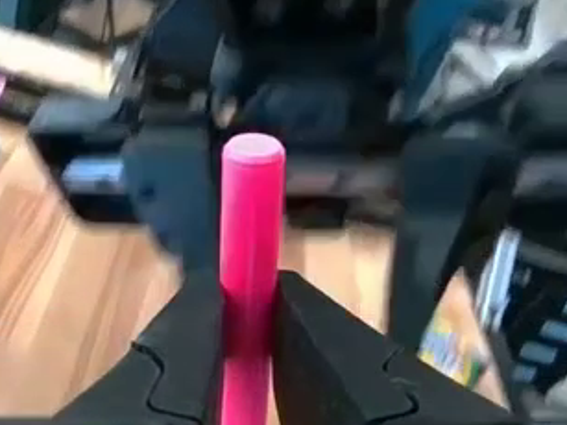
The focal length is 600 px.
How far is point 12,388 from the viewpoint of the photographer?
39.7 cm

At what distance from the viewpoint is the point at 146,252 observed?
21.32 inches

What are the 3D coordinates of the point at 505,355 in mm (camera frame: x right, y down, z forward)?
(211, 138, 615)

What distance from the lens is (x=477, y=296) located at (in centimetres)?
66.9

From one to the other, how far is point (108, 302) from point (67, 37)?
76.03 inches

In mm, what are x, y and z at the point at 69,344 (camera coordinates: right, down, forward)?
(-163, 101, 440)

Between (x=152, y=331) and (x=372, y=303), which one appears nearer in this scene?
(x=152, y=331)

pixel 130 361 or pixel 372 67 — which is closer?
pixel 130 361

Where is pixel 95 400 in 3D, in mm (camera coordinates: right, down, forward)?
(-20, 19, 60)

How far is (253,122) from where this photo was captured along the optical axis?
20.1 cm

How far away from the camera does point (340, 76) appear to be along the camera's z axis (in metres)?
0.195

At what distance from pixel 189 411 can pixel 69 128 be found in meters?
0.225

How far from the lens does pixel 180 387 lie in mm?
64

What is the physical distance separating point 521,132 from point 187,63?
0.435 m

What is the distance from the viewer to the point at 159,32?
1.862ft

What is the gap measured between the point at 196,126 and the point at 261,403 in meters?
0.122

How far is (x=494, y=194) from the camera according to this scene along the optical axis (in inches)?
7.94

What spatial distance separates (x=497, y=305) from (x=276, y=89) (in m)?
0.522

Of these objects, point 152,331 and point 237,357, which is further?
point 237,357

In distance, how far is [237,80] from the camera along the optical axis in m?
0.195

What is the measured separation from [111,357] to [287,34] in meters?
0.337

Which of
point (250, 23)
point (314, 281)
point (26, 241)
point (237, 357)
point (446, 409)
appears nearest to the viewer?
point (446, 409)

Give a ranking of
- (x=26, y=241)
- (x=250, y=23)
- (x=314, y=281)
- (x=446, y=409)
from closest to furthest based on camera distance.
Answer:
1. (x=446, y=409)
2. (x=250, y=23)
3. (x=26, y=241)
4. (x=314, y=281)
